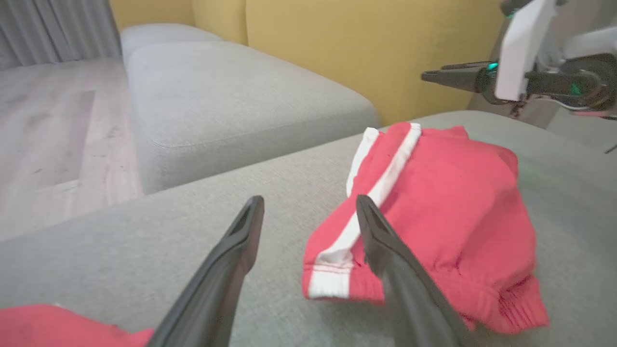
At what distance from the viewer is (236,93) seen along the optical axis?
52.3 centimetres

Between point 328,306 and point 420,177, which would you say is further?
point 420,177

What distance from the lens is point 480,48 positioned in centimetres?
59.4

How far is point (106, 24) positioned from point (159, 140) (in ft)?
10.031

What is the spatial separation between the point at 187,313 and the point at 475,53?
2.611 ft

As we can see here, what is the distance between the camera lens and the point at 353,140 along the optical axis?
352 mm

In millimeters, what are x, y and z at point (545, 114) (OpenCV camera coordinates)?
(721, -212, 685)

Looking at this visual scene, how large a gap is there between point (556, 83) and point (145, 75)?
2.790 feet

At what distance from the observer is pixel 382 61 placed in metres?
0.632

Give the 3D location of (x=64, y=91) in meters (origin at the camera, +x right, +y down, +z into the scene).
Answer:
(-1.678, -0.639, 1.531)

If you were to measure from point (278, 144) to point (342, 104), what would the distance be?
0.201 meters

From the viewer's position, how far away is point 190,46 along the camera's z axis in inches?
36.81

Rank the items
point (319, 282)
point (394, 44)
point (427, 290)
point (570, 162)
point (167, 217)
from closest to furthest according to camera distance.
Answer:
point (427, 290) < point (319, 282) < point (167, 217) < point (570, 162) < point (394, 44)

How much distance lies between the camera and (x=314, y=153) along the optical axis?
1.033 ft

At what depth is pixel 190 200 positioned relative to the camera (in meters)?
0.232

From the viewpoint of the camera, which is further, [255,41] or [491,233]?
[255,41]

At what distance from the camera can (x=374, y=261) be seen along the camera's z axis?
0.282 feet

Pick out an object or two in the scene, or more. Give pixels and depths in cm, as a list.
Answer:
- yellow backrest [376,53]: 64.2 cm
- garment [448,212]: 16.3 cm
